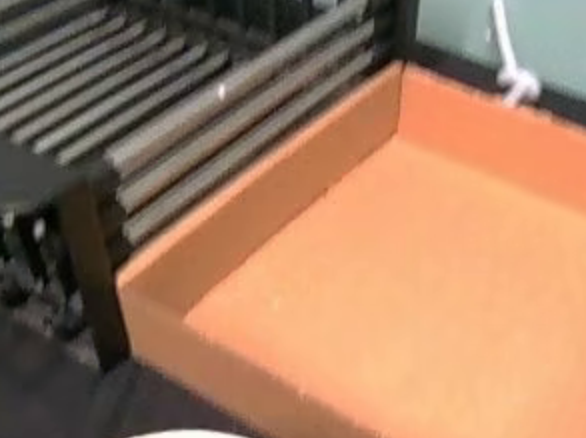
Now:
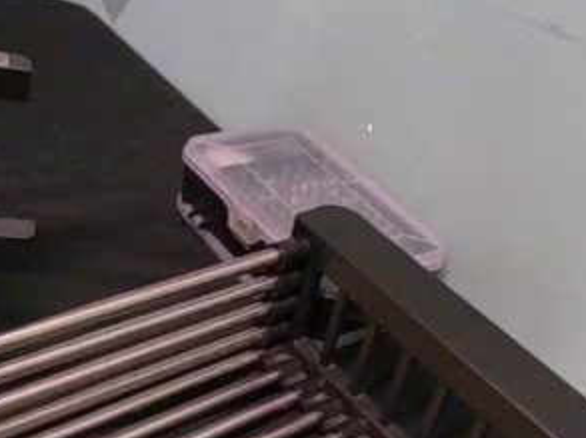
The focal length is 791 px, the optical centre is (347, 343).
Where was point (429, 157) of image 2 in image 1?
out of view
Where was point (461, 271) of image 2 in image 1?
out of view
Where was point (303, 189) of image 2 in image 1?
out of view
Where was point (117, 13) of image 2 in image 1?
out of view
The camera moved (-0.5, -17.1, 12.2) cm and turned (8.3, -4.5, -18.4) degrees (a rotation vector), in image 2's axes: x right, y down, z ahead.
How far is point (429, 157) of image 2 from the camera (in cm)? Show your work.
Same point in image 1: out of view, so can't triangulate
Depth by eye ≈ 45.4 cm
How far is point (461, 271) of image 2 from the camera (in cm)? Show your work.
Same point in image 1: out of view, so can't triangulate
Depth by eye ≈ 45.8 cm
